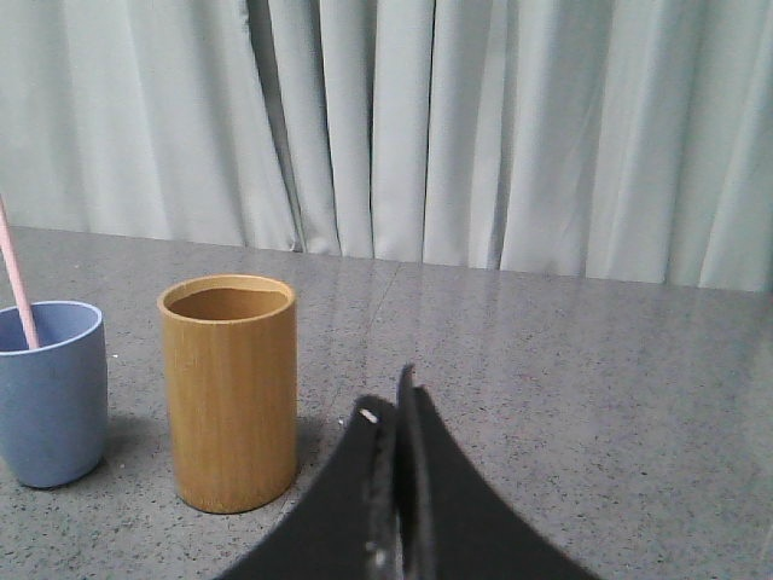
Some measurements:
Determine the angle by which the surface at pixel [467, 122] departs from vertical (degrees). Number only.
3
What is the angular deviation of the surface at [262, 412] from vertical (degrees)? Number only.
1
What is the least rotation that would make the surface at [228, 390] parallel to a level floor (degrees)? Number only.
89
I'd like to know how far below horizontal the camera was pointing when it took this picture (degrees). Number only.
21
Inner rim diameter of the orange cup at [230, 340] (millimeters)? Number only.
78
